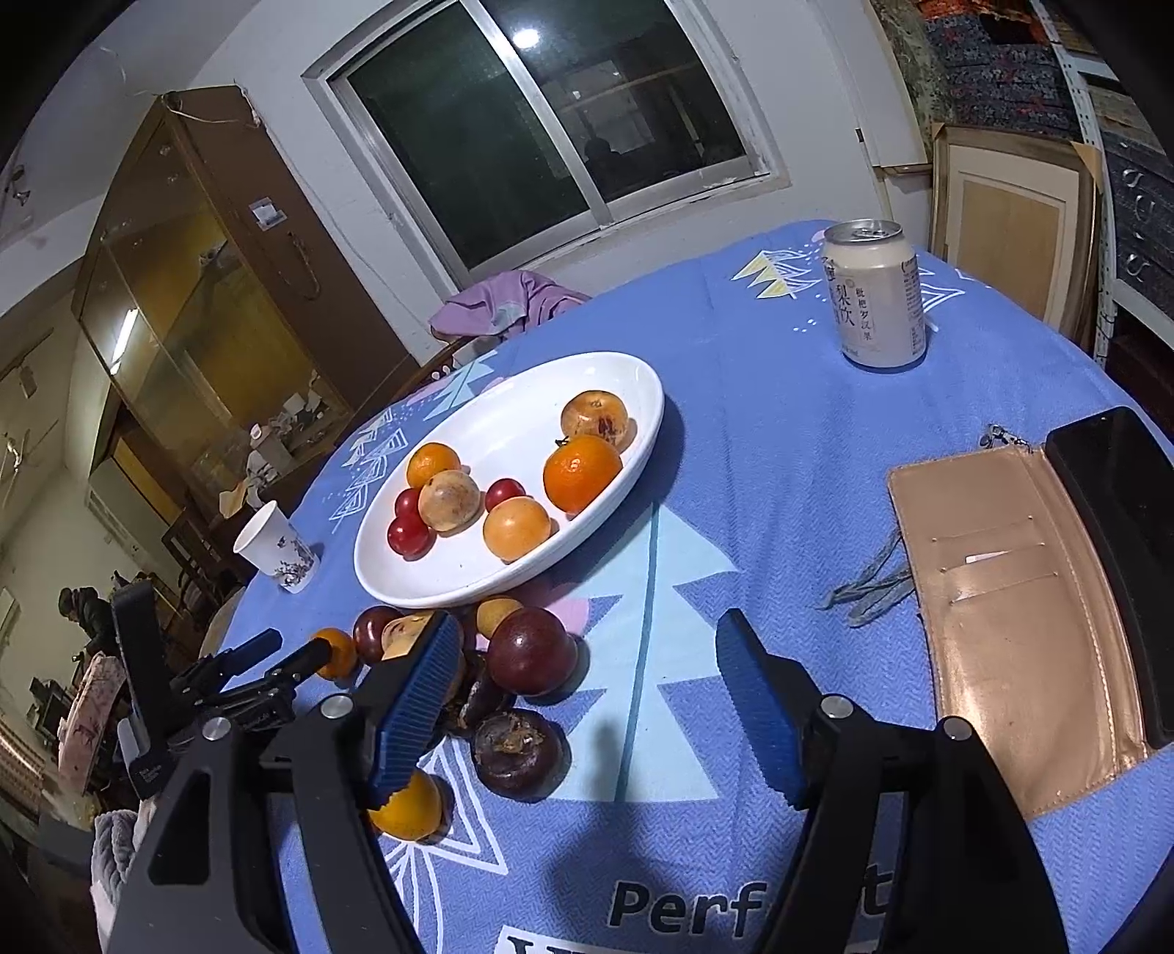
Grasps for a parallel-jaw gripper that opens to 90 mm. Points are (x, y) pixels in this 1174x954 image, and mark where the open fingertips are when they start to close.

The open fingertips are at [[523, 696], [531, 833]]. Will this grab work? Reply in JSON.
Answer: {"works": false, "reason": "blocked"}

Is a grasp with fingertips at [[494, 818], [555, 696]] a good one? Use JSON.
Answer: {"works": false, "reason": "blocked"}

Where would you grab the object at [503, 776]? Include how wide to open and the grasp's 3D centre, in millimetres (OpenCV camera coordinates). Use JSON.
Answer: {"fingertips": [[470, 793], [588, 722]], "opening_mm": 65, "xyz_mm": [-27, 111, 168]}

